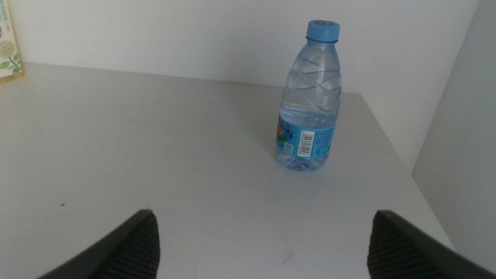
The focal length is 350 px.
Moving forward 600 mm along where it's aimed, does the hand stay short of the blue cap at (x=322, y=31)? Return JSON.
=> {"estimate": false}
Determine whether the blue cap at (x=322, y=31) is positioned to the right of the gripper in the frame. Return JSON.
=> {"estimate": true}
